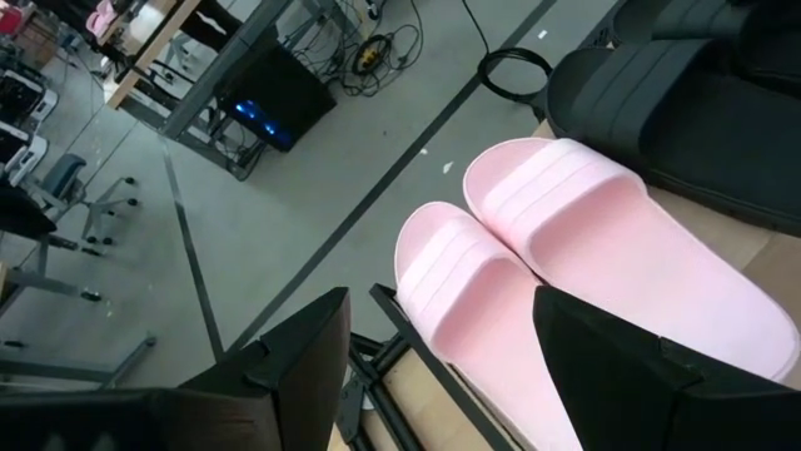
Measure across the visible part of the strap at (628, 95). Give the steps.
Real size ~ 8.6 cm
Endpoints: (598, 150), (658, 42)
Size in the image = sqrt((658 - 598)**2 + (150 - 42)**2) = 124 px
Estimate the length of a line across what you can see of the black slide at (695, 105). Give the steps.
Real size ~ 10.4 cm
Endpoints: (663, 187), (720, 43)
Size in the image = sqrt((720 - 663)**2 + (187 - 43)**2) = 155 px
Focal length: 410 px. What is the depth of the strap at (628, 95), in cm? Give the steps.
Depth = focal length * real size / size in the image = 410 * 8.6 / 124 = 28.4 cm
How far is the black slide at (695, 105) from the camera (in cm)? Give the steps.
Depth = focal length * real size / size in the image = 410 * 10.4 / 155 = 27.5 cm
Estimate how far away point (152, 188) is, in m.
3.36
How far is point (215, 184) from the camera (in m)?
2.81
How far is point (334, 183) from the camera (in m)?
2.14
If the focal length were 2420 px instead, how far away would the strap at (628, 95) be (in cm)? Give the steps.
Depth = focal length * real size / size in the image = 2420 * 8.6 / 124 = 167.8 cm
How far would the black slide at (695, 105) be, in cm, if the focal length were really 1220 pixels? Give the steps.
Depth = focal length * real size / size in the image = 1220 * 10.4 / 155 = 81.9 cm
